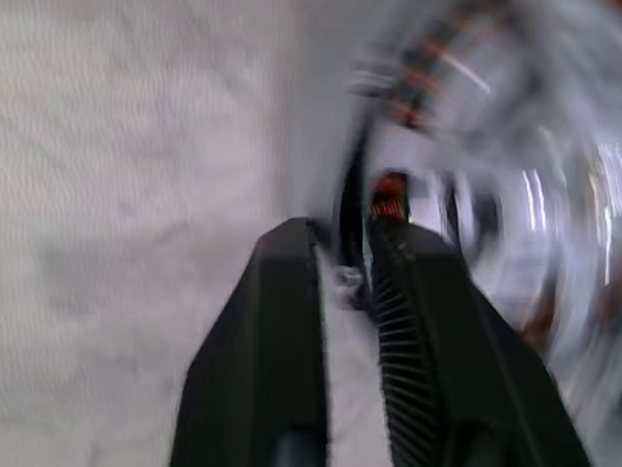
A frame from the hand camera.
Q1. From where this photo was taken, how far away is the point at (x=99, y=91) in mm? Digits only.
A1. 108

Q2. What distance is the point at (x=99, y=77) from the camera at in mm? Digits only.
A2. 107

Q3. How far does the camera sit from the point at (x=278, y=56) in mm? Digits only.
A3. 119

